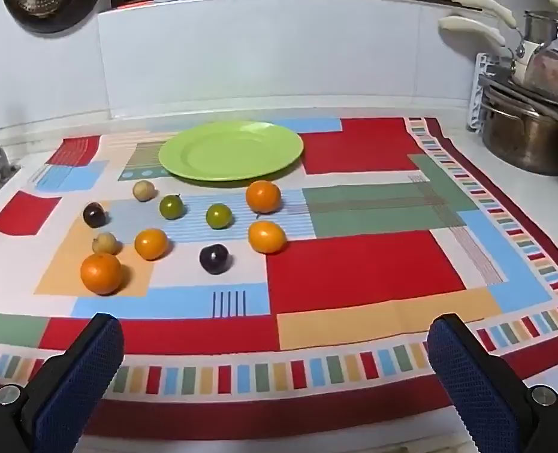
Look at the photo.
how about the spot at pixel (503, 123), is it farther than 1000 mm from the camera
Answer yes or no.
No.
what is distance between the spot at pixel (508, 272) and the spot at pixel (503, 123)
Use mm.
334 mm.
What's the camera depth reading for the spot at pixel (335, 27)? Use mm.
572 mm.
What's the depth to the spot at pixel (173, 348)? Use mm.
274 mm.
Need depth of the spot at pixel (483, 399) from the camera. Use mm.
72 mm.
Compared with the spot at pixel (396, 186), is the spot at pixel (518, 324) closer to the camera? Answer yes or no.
Yes.
